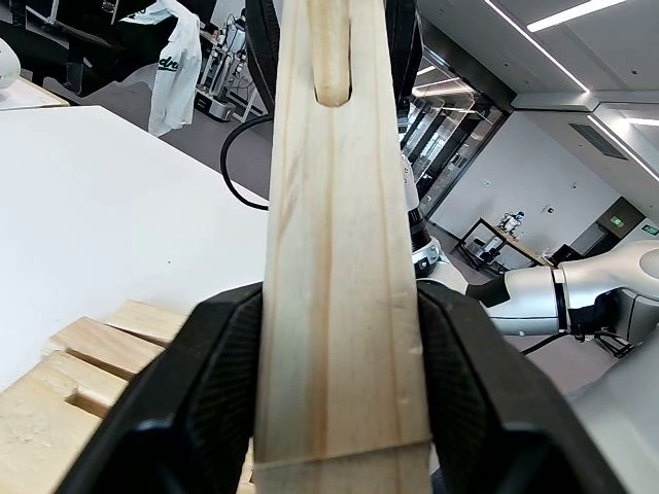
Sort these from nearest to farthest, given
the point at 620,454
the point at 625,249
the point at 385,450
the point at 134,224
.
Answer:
1. the point at 385,450
2. the point at 620,454
3. the point at 625,249
4. the point at 134,224

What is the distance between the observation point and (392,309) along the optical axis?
7.6 centimetres

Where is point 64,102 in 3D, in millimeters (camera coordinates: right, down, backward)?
(-495, -305, -564)

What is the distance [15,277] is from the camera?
0.27 meters

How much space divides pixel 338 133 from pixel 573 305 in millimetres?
318

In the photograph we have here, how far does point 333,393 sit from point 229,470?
0.03 meters

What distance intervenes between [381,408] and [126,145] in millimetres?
679

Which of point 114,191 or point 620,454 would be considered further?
point 114,191

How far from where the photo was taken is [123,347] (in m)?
0.26

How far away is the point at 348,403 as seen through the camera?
70 mm

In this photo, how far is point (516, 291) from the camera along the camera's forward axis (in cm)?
32.6

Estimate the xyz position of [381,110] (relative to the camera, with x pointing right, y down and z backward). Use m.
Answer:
(0.014, -0.048, -0.095)

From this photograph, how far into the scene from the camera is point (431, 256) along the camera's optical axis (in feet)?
1.20

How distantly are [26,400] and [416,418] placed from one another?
0.826 feet

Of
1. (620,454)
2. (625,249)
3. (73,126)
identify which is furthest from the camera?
(73,126)

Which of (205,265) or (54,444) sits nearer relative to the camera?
(54,444)

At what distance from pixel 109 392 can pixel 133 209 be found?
0.982ft

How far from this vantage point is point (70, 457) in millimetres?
185

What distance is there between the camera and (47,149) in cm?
43.5

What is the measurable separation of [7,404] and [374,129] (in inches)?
10.35

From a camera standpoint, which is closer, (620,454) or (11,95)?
(620,454)

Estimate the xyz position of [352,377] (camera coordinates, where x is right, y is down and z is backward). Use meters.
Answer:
(0.004, 0.025, -0.072)

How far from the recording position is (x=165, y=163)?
59.0 centimetres
